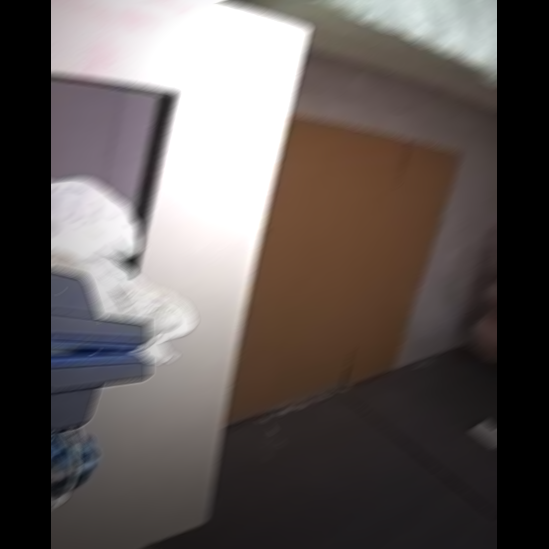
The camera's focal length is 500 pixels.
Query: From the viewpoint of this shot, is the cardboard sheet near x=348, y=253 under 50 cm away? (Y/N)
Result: N
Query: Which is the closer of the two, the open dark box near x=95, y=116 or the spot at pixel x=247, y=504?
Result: open dark box near x=95, y=116
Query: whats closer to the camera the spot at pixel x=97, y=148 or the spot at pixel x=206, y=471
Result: spot at pixel x=97, y=148
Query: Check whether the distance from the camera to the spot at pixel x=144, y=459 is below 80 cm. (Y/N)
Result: Y
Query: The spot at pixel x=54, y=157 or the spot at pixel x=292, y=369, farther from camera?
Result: spot at pixel x=292, y=369
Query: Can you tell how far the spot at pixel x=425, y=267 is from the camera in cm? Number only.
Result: 136.1
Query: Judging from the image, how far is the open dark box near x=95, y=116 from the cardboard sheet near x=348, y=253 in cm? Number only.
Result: 93.0
